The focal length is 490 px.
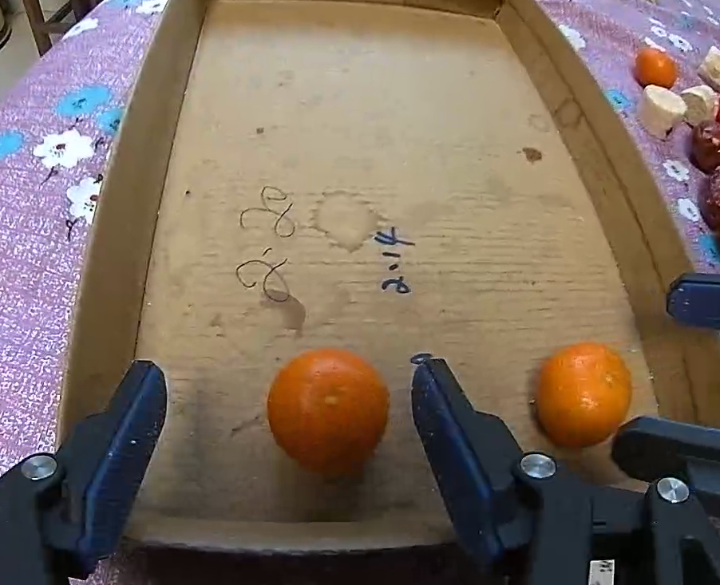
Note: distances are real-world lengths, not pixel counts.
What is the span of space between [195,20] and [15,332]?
0.628 ft

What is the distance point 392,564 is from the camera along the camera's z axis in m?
0.13

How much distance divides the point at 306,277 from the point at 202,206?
0.05 metres

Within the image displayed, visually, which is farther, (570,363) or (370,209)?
(370,209)

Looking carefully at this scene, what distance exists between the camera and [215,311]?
0.16 meters

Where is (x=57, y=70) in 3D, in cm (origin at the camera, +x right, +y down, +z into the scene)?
(-15.7, -11.5, 20.3)

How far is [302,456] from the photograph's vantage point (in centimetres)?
12.6

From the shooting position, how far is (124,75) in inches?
8.12

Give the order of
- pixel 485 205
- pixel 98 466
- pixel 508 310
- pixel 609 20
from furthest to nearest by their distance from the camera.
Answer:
pixel 609 20 > pixel 485 205 > pixel 508 310 > pixel 98 466

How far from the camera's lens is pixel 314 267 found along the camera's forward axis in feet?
0.57

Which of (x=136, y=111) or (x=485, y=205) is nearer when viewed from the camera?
(x=136, y=111)

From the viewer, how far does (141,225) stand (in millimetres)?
162

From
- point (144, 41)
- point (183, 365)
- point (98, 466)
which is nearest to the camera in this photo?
point (98, 466)

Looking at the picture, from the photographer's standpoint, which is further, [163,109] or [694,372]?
[163,109]

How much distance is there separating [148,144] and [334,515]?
14.8 centimetres

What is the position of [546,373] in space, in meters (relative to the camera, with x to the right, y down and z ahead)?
(0.060, 0.027, 0.149)

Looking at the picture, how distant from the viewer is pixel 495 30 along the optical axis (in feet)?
0.93

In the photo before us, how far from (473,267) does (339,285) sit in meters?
0.05

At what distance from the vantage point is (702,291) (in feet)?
0.44

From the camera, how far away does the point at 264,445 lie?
14.2cm

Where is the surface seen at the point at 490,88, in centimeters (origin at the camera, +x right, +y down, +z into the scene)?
(7.4, -10.8, 24.6)

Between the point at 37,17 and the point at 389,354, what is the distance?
1624 millimetres

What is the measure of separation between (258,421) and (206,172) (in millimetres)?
104
